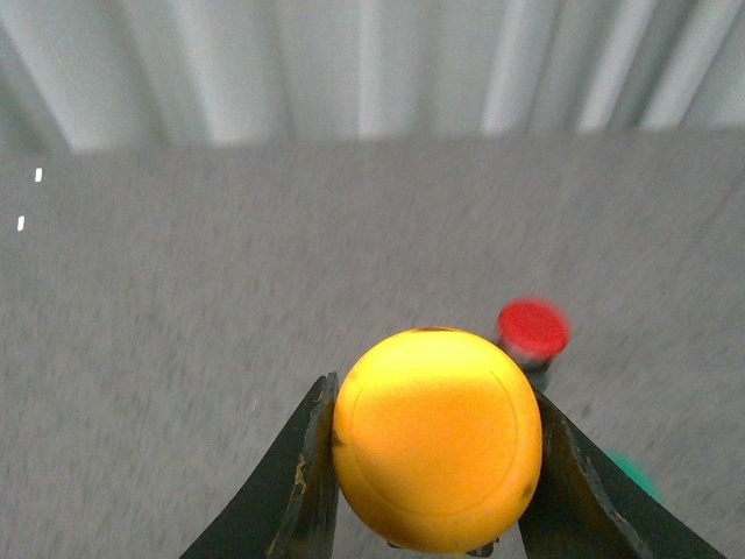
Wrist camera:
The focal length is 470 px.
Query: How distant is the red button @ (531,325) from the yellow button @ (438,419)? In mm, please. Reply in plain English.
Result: The straight-line distance between the yellow button @ (438,419) and the red button @ (531,325) is 177 millimetres.
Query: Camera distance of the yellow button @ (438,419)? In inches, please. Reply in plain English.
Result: Along the camera's viewing axis, the yellow button @ (438,419) is 3.1 inches out.
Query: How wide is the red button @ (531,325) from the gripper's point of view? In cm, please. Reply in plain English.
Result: The physical width of the red button @ (531,325) comes out to 3.6 centimetres.
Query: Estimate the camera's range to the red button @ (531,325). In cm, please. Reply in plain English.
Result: From the viewpoint of this photo, the red button @ (531,325) is 24.1 centimetres away.
